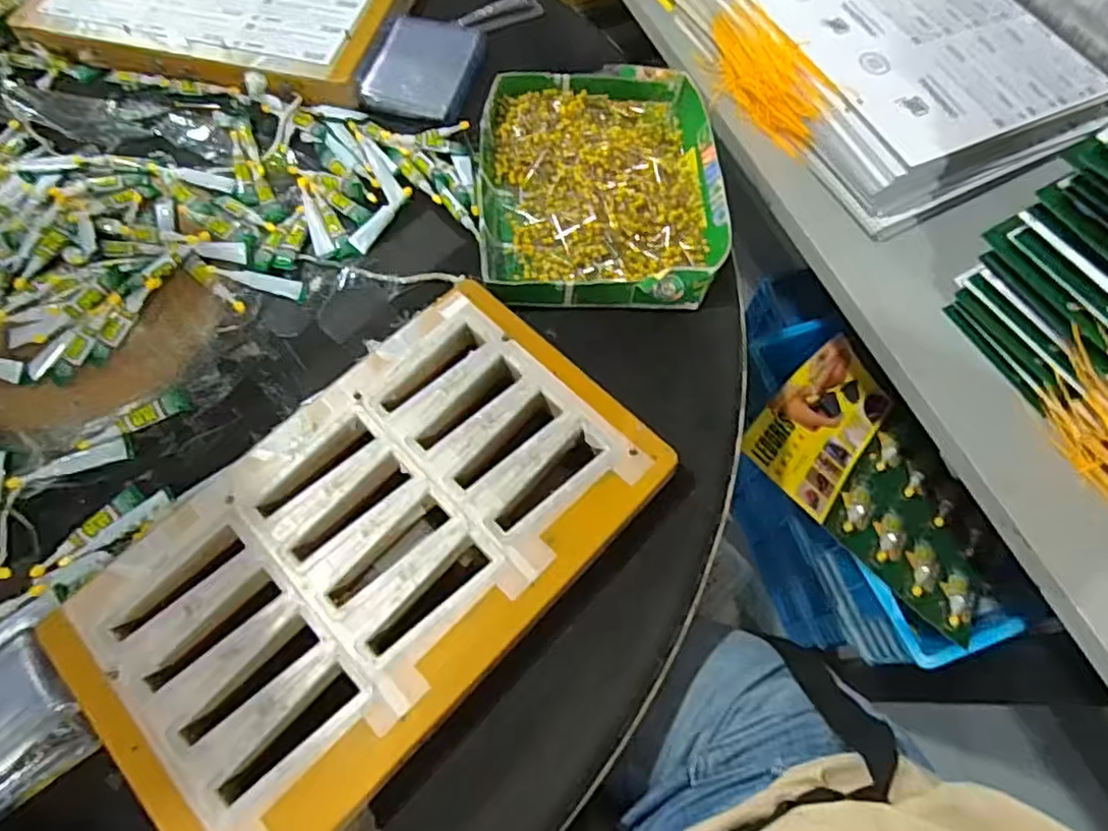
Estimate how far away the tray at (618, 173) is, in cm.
61.8
